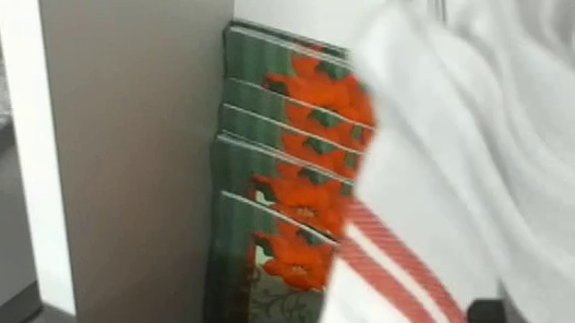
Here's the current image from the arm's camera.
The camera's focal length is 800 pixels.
Guess how far the spot at column 150, row 182 is from the lens.
(A) 208 mm
(B) 346 mm
(B) 346 mm
Compare the depth of the spot at column 289, row 282 and the spot at column 523, row 223. Which is farther?
(A) the spot at column 289, row 282
(B) the spot at column 523, row 223
(A) the spot at column 289, row 282
Depth to the spot at column 310, row 3, please.
(A) 659 mm
(B) 170 mm
(C) 335 mm
(C) 335 mm
